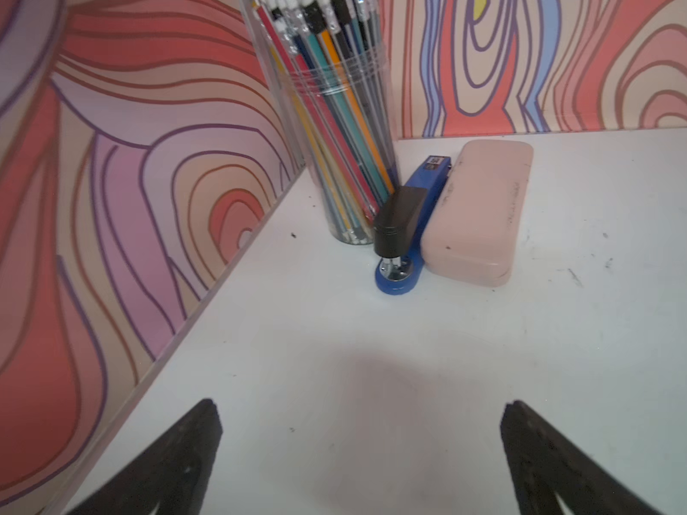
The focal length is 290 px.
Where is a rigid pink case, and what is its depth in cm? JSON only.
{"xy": [468, 240], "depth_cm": 22.1}
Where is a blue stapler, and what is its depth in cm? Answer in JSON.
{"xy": [399, 222], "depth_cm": 21.0}
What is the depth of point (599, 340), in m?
0.186
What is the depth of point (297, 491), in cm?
16.6
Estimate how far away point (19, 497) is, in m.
0.214
